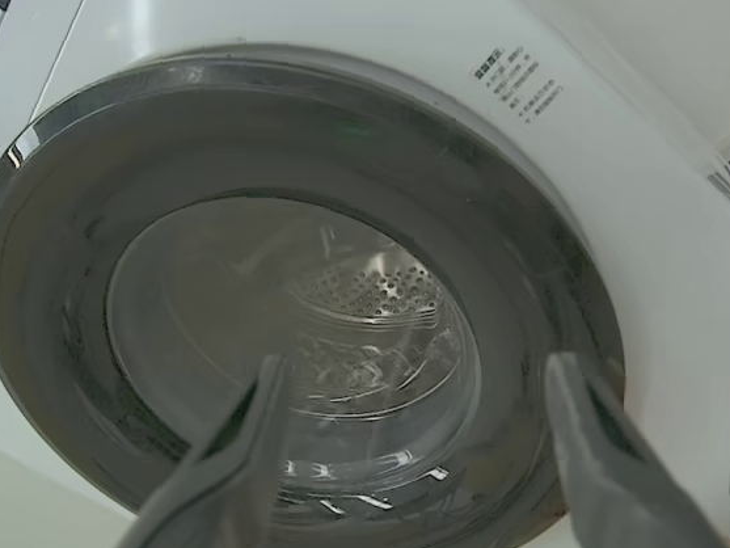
Give the pixel coordinates of a door. [290, 306]
